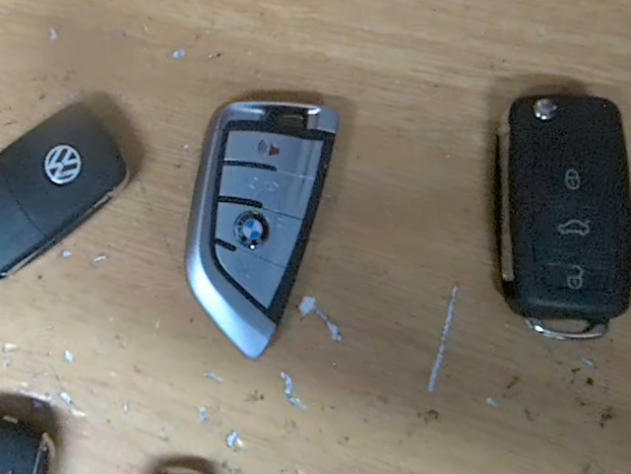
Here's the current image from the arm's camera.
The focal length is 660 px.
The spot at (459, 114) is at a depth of 0.249m.
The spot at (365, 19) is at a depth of 0.247m.
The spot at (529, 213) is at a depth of 0.232m.
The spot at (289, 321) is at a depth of 0.228m.
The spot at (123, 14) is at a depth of 0.230m.
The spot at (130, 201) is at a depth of 0.221m.
